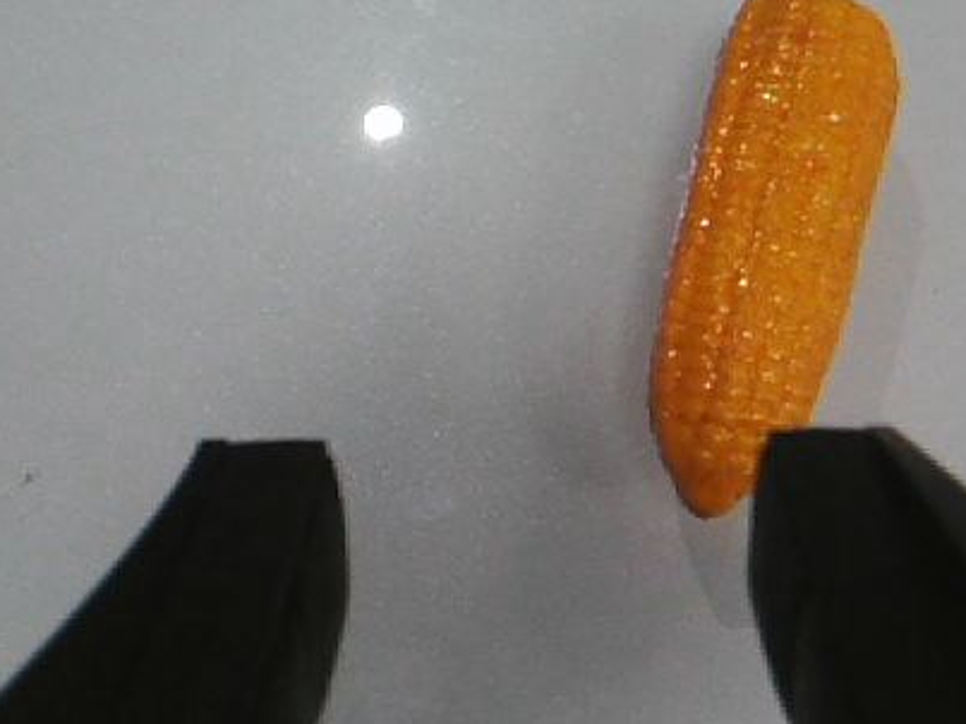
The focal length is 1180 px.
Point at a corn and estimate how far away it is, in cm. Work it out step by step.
Location: (801, 104)
Edge pixels: (681, 230), (853, 272)
Apparent size = sqrt((853 - 681)^2 + (272 - 230)^2) = 177 px
Physical size: about 4.0 cm
Depth = focal length * physical size / apparent size = 1180 * 4.0 / 177 = 26.7 cm
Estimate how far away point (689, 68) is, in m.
0.336
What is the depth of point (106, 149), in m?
0.336
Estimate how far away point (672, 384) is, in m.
0.260
